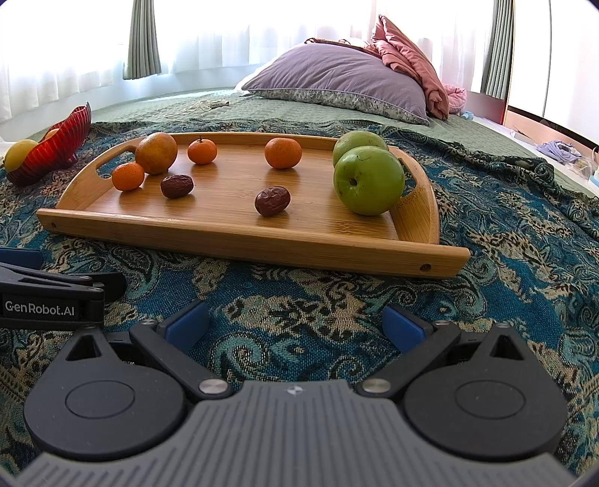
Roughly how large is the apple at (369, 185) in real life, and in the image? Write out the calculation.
Real span ≈ 5.4 cm
Endpoints: (369, 145), (369, 215)
Apparent span = 215 - 145 = 70 px
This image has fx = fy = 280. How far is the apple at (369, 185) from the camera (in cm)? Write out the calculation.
Distance from the camera = focal length · real span / apparent span = 280 · 5.4 / 70 = 21.6 cm
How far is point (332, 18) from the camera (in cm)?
118.7
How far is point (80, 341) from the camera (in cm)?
6.3
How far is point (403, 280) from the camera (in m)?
0.17
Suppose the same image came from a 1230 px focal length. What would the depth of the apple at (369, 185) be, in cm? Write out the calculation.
Distance from the camera = focal length · real span / apparent span = 1230 · 5.4 / 70 = 94.9 cm
